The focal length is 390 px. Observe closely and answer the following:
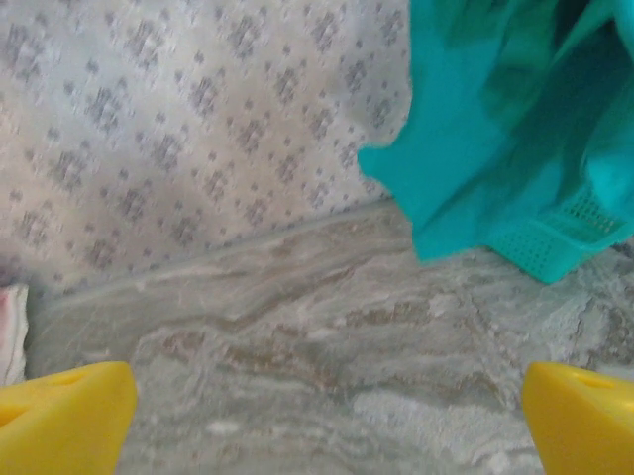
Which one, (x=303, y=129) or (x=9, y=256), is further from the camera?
(x=303, y=129)

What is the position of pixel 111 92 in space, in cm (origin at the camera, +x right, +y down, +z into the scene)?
(-23.8, -16.5, 43.6)

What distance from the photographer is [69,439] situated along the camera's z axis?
0.072 meters

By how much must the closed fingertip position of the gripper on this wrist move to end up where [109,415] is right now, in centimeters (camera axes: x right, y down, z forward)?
(-4.8, 0.4, -0.8)

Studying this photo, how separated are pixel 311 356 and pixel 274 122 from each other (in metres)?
0.328

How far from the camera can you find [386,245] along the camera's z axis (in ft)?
2.070

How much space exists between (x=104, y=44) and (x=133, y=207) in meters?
0.201

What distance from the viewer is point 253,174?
58.8 centimetres

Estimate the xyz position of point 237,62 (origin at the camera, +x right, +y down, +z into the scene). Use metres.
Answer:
(-0.107, -0.222, 0.488)

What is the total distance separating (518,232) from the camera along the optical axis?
55.9 cm

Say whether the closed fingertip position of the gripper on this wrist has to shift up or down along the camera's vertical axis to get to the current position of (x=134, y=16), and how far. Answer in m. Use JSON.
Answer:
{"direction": "up", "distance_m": 0.271}

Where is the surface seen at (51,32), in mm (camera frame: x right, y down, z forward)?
(-269, -205, 382)

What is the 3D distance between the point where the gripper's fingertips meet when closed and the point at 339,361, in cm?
37.9

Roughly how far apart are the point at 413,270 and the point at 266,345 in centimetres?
25.0

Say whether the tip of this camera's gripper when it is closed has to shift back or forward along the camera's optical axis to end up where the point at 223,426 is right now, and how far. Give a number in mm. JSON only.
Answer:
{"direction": "forward", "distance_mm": 296}

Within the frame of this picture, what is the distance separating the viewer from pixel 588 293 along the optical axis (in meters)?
0.561

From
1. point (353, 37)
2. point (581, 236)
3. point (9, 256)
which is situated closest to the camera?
point (9, 256)

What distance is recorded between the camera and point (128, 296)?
20.50 inches

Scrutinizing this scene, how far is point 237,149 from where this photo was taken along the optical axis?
21.75 inches

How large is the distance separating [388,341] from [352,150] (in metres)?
0.333

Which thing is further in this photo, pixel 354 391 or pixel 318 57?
pixel 318 57

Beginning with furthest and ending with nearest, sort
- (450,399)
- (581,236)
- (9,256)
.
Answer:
(581,236) → (9,256) → (450,399)

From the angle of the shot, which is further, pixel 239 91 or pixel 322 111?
pixel 322 111

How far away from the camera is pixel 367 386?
43.0cm

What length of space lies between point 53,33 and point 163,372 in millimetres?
370

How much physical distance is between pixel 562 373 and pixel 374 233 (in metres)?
0.579

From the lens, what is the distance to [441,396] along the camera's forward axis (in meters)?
0.424
